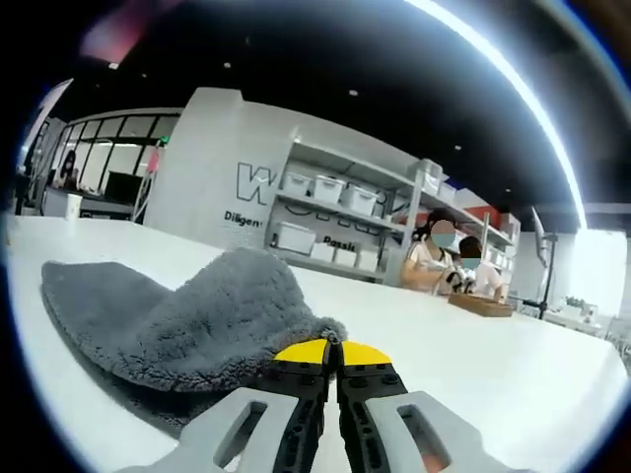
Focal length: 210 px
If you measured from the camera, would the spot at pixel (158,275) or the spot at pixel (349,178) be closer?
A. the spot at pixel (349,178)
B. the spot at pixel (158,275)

B.

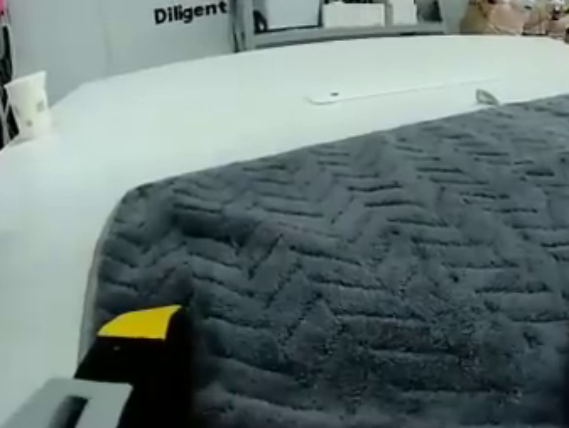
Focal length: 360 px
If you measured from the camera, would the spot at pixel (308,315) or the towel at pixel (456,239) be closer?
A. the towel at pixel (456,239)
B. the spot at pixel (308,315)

B.

